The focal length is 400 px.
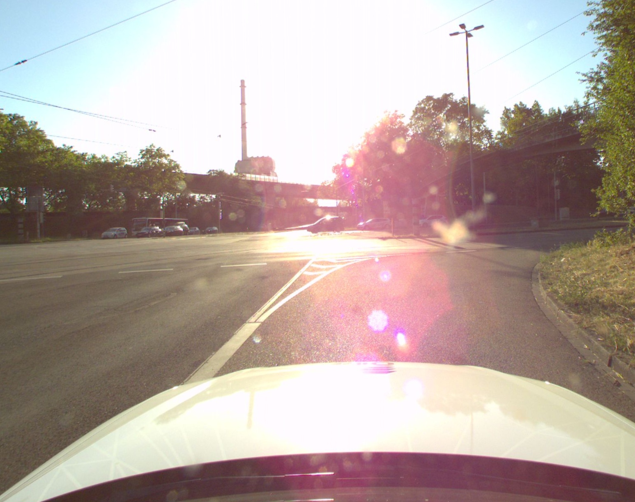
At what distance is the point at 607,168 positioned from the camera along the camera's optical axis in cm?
767

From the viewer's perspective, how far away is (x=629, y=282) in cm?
632

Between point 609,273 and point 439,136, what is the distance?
61347mm

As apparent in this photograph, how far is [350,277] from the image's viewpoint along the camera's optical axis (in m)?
10.0

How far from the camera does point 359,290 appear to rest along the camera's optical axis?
825cm

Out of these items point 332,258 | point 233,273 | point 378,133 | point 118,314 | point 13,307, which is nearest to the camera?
point 118,314

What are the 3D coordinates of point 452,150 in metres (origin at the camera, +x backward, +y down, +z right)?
(-62.34, -16.19, 22.44)

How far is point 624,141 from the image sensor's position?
703cm

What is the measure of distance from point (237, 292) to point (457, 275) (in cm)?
530

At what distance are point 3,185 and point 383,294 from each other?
61.2 metres

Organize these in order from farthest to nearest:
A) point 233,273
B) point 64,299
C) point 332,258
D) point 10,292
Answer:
point 332,258 > point 233,273 > point 10,292 > point 64,299

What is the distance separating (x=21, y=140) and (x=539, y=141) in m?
61.9

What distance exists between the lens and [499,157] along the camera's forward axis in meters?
34.1

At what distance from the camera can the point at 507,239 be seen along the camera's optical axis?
2140 centimetres

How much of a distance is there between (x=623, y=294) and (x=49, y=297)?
10843 millimetres

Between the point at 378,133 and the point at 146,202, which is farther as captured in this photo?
the point at 146,202

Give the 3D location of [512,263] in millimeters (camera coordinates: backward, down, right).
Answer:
(-11864, 376, 6097)

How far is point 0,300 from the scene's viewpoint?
357 inches

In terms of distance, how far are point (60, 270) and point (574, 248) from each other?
55.6ft

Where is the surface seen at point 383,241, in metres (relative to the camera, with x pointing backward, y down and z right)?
(-22.66, -0.56, 3.89)

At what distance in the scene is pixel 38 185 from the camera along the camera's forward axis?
58.0 m

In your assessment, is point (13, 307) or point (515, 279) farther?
point (515, 279)

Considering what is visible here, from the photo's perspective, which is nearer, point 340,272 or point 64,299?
point 64,299
